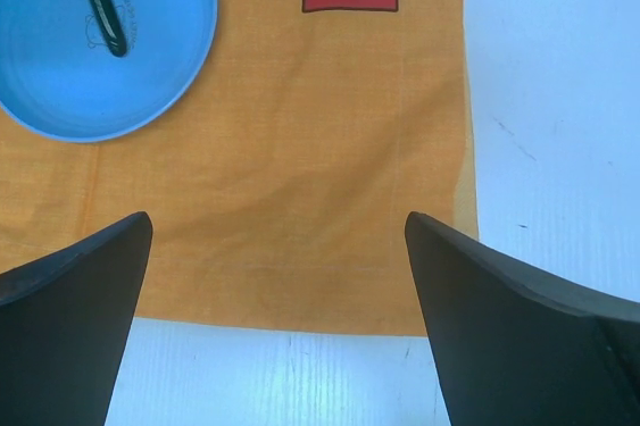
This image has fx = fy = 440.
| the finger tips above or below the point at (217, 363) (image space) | above |
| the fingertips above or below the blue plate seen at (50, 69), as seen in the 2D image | below |
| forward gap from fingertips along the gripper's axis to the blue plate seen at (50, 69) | 21.2 centimeters |
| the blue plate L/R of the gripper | left |
